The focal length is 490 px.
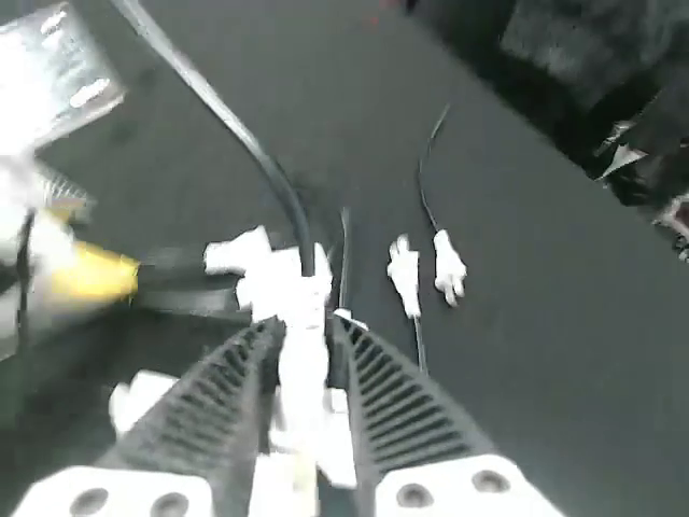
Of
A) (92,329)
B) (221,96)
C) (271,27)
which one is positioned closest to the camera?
(92,329)

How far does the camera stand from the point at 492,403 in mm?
308

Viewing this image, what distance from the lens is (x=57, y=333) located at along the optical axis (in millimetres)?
261

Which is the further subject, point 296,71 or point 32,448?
point 296,71

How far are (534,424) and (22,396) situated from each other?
291mm

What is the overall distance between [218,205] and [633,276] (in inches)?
12.69

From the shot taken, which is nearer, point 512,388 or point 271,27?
point 512,388

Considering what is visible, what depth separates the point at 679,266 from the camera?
1.324ft

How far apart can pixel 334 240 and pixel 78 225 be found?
6.26 inches

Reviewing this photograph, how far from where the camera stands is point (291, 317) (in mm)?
129

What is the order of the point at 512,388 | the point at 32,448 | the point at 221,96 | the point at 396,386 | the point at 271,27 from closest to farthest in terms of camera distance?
1. the point at 396,386
2. the point at 32,448
3. the point at 512,388
4. the point at 221,96
5. the point at 271,27

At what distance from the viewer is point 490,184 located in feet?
1.296

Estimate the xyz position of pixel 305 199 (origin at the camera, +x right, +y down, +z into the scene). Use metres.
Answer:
(-0.023, -0.036, 0.344)

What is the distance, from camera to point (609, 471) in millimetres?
306

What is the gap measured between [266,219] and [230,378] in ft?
0.764

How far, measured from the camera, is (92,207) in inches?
11.95

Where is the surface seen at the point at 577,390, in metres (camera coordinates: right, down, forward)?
(0.159, 0.093, 0.327)

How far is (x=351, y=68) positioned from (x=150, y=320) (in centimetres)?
26.7

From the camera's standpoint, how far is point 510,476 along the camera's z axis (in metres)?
0.076

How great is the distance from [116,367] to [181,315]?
0.142ft

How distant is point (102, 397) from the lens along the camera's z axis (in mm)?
256

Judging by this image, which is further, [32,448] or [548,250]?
[548,250]

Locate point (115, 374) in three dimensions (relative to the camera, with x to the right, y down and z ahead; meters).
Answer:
(-0.119, 0.066, 0.263)
